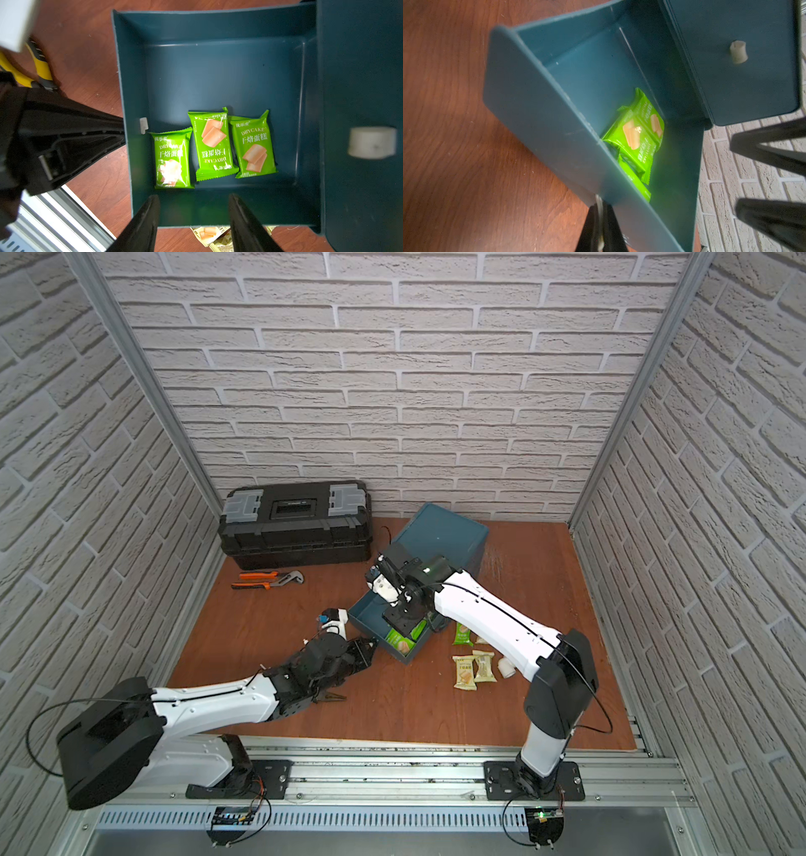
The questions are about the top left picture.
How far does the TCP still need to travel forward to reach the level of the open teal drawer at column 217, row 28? about 4.5 inches
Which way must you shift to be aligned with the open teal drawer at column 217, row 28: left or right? right
